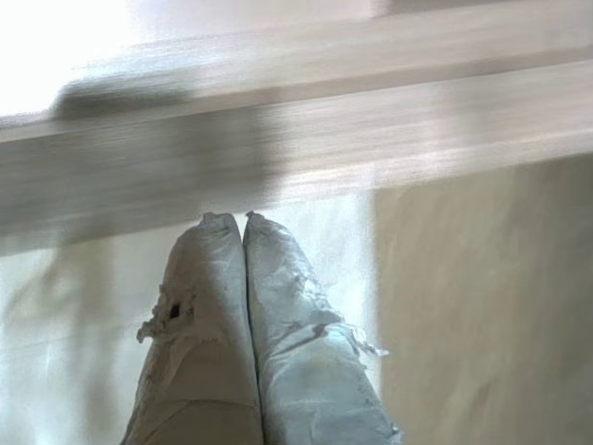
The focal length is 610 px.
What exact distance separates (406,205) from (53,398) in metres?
0.386

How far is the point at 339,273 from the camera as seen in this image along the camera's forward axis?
66.4 cm

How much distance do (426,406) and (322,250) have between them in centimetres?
18.7

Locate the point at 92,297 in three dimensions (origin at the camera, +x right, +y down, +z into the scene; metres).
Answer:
(-0.197, 0.072, 0.566)

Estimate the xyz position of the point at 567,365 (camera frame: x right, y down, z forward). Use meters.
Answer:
(0.181, 0.098, 0.443)

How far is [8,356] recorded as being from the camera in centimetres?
54.3

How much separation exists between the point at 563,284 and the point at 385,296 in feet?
0.787

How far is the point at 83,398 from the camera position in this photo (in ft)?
1.899

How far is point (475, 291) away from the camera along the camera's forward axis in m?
0.514

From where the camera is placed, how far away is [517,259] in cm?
46.4

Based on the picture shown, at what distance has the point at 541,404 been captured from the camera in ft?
1.556

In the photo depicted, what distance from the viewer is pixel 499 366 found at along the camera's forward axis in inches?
19.95

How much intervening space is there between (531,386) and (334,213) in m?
0.257

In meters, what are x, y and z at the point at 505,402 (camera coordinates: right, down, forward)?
(0.164, 0.145, 0.512)

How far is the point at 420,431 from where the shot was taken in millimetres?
646

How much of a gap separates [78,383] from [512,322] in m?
0.395

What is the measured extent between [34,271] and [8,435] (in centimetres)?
17.2

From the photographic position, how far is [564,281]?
430mm
